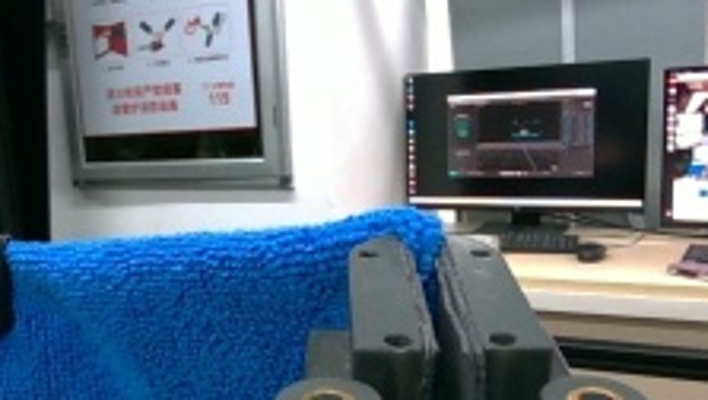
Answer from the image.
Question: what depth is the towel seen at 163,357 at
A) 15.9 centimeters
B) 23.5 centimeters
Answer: A

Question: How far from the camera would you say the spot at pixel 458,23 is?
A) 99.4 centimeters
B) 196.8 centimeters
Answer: B

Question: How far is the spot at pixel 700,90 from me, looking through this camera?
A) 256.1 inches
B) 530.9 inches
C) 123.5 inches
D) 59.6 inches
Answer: D

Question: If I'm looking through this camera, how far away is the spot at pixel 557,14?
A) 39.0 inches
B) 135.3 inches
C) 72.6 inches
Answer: C

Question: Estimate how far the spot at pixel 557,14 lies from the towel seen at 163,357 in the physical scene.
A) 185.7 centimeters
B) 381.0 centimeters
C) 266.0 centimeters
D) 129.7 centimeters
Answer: A

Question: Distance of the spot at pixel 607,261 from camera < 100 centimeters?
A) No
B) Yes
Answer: A

